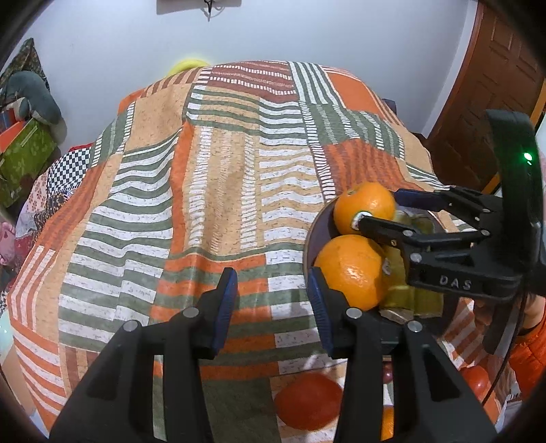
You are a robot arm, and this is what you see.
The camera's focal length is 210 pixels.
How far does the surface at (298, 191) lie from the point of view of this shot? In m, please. 0.239 m
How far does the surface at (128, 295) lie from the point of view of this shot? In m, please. 0.136 m
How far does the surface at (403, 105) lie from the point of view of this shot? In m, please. 1.333 m
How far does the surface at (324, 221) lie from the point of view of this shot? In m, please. 0.204 m
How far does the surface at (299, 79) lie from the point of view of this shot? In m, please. 0.393 m
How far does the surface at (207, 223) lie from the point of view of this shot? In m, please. 0.190 m
